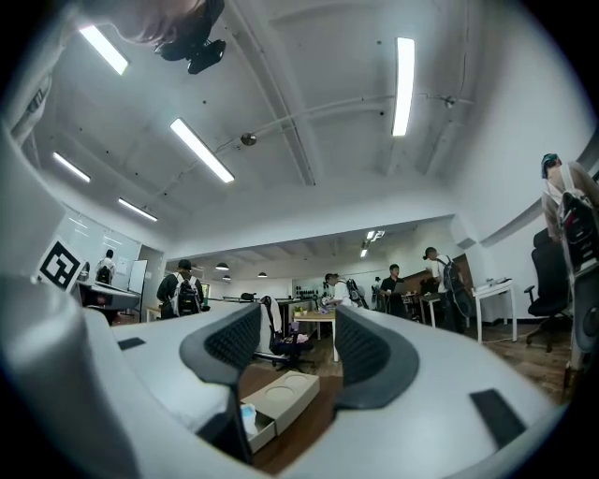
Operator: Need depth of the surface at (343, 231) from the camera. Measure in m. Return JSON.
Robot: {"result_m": 2.46}
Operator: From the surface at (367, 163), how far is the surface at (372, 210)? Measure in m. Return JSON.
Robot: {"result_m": 1.04}
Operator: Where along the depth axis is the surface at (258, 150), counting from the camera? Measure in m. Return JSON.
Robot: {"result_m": 2.37}
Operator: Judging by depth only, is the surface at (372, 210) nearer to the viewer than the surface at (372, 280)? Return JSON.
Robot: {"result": true}
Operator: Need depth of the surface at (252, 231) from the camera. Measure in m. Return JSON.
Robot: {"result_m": 3.14}
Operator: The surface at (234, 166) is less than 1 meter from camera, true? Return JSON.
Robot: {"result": false}
